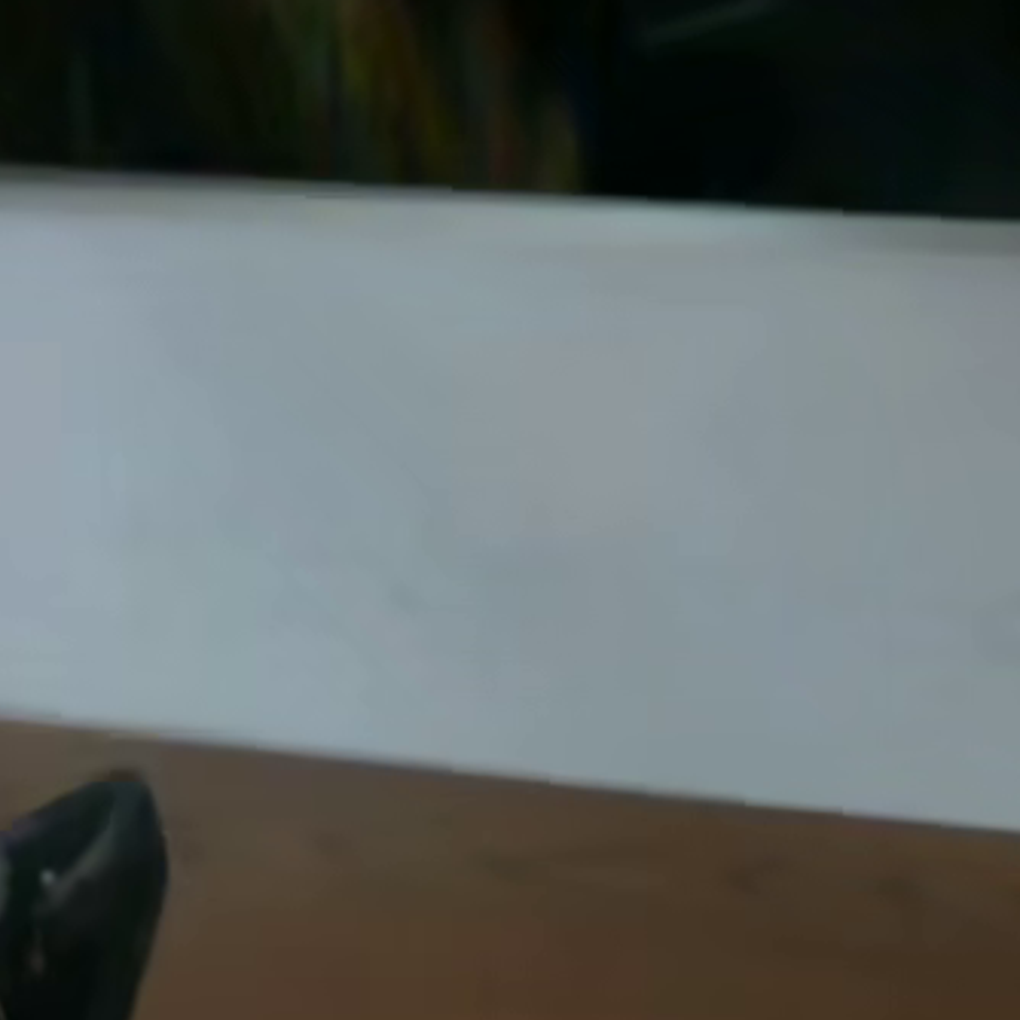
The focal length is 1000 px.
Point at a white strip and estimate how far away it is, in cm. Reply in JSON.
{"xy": [752, 505], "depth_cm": 62.0}
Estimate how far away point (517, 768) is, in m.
0.662
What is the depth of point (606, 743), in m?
0.653
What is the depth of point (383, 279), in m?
0.622
